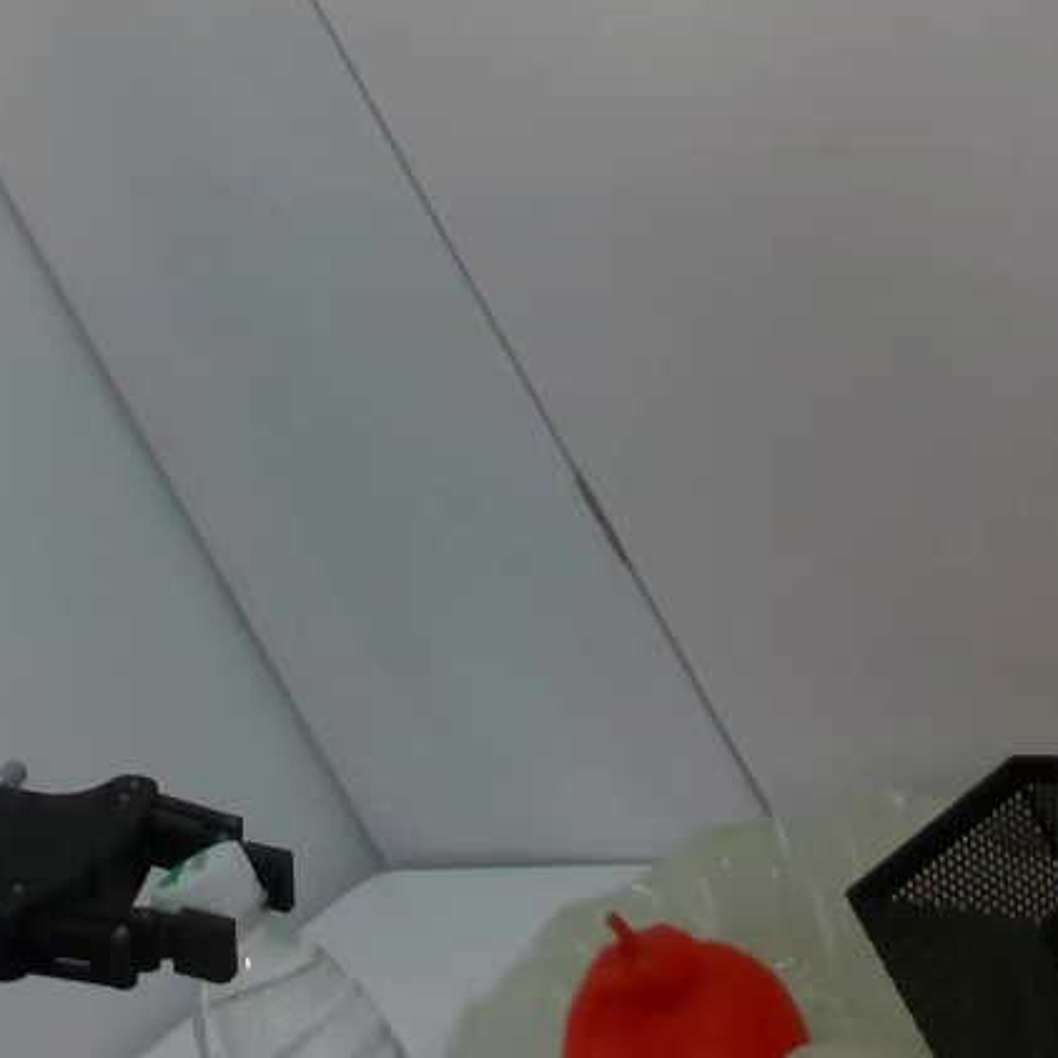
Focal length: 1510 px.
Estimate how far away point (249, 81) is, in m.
0.78
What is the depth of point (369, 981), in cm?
87.8
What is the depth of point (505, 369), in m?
0.73
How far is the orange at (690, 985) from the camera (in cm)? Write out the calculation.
True size ≈ 6.9 cm
Edges: (580, 985), (780, 985)
Size in pixels = 780 - 580 = 200 px
Distance from the camera = focal length × true size / size in pixels = 1510 × 6.9 / 200 = 52.1 cm
